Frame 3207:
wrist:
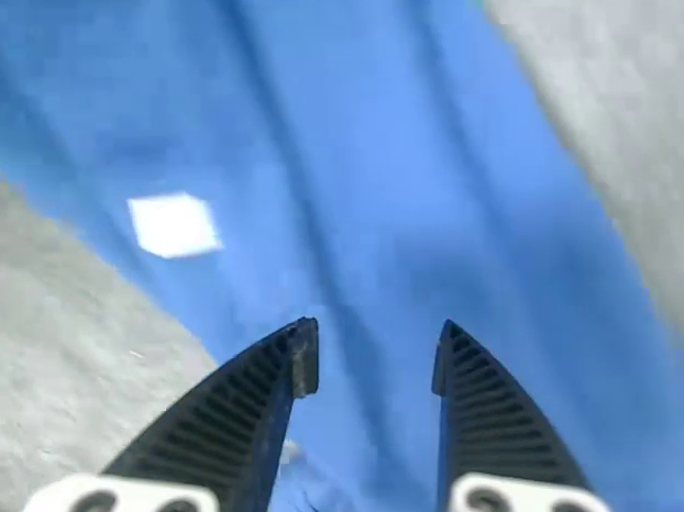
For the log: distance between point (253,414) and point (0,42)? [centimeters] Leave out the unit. 12.9
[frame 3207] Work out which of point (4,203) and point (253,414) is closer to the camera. point (253,414)
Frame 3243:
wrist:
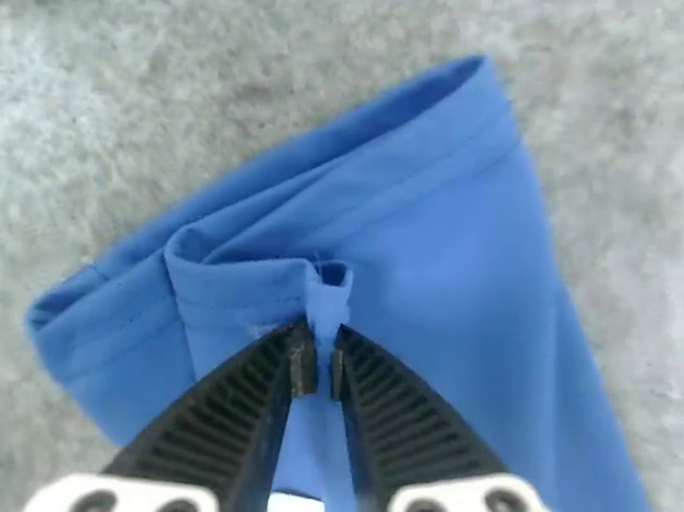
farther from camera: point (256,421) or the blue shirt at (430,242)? blue shirt at (430,242)
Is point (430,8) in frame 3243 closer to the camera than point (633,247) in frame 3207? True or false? true
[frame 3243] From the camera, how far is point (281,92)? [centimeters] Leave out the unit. 12.3
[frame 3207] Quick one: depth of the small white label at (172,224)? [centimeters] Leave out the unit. 16.4
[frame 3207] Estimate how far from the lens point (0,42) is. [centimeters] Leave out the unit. 14.1
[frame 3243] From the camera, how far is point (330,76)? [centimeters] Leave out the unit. 12.2
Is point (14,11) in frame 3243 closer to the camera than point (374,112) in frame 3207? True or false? true
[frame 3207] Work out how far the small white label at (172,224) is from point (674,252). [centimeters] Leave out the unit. 16.5
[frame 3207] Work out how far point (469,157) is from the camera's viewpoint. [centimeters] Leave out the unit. 15.1
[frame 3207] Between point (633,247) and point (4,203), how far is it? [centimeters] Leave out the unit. 20.5
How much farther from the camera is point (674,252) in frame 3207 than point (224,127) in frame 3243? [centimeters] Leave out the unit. 3.6
